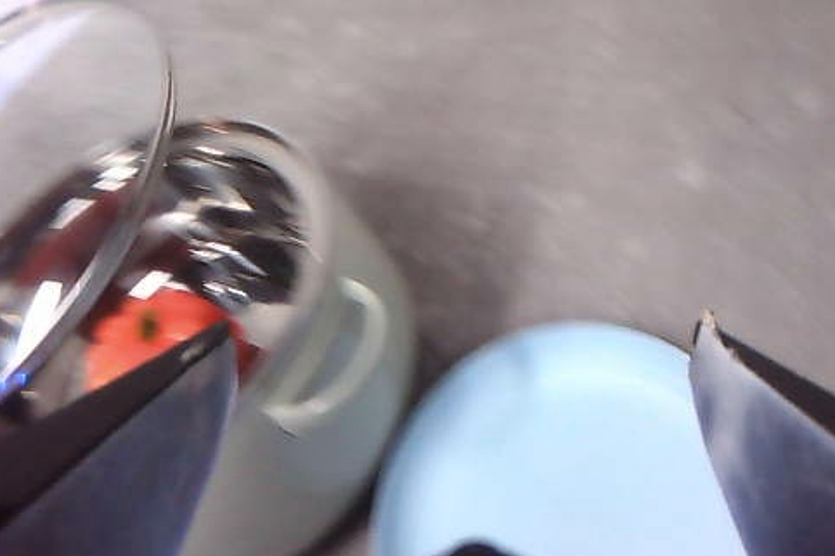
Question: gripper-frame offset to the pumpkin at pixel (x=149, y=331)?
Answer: Left: 16.6 centimeters; down: 14.8 centimeters; forward: 24.6 centimeters

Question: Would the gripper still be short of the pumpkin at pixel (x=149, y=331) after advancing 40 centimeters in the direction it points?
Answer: No

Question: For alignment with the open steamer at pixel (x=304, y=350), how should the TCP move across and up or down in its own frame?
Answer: Left: 7.2 centimeters; down: 12.4 centimeters

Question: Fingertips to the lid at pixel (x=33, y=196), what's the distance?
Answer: 41.6 centimeters

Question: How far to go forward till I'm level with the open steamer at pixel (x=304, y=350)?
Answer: 19.0 centimeters

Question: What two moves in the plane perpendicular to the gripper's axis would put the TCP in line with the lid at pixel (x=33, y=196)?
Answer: Left: 25.3 centimeters; down: 9.8 centimeters

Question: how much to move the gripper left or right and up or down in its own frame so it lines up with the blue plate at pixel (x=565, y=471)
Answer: Right: 5.3 centimeters; down: 20.7 centimeters

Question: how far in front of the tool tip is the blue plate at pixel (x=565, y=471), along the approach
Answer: 20.7 centimeters

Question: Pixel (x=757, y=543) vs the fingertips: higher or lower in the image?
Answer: Lower

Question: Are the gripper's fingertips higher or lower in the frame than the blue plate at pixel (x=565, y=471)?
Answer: Higher

